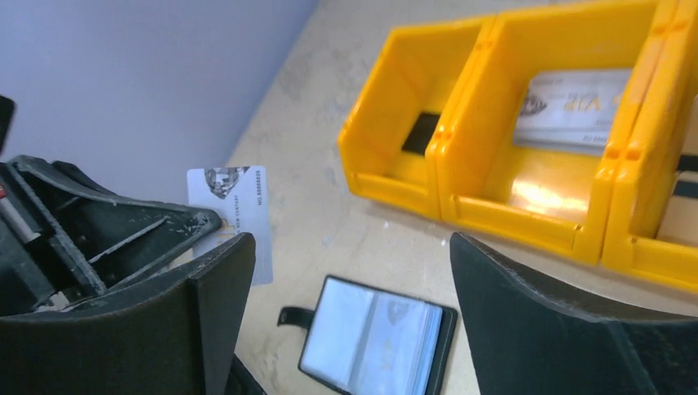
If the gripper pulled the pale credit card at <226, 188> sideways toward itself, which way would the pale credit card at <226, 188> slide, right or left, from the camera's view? right
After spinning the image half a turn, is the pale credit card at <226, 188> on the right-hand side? yes
